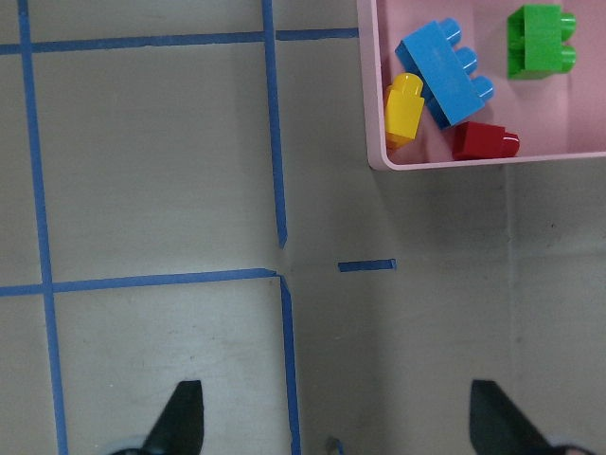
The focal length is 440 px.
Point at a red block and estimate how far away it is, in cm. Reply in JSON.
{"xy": [478, 141], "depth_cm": 42.4}
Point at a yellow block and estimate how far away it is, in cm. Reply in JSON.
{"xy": [404, 103], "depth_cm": 40.7}
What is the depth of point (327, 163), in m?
0.45
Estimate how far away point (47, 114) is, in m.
0.44
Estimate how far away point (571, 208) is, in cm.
46.5
